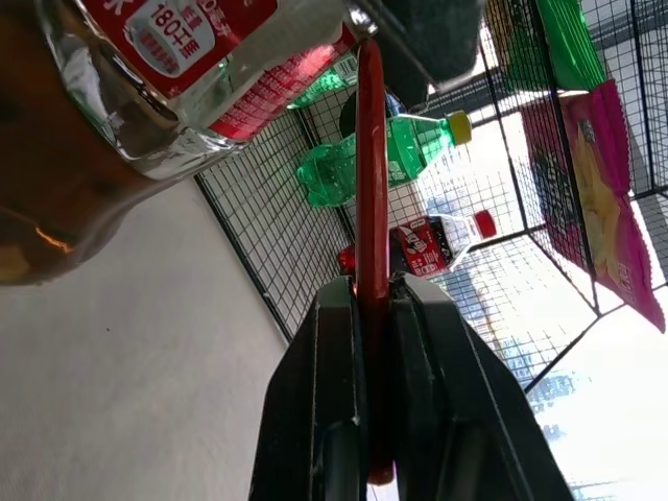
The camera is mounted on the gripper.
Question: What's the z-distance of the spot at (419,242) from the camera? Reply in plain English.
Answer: The spot at (419,242) is at a depth of 403 mm.

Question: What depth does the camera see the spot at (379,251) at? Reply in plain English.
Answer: Looking through the camera, the spot at (379,251) is about 79 mm away.

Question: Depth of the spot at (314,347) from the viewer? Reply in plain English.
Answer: The scene depth at the spot at (314,347) is 68 mm.

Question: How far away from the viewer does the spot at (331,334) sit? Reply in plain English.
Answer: The distance from the camera to the spot at (331,334) comes out to 69 mm.

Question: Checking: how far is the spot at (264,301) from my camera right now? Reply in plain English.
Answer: The range from the camera to the spot at (264,301) is 248 mm.

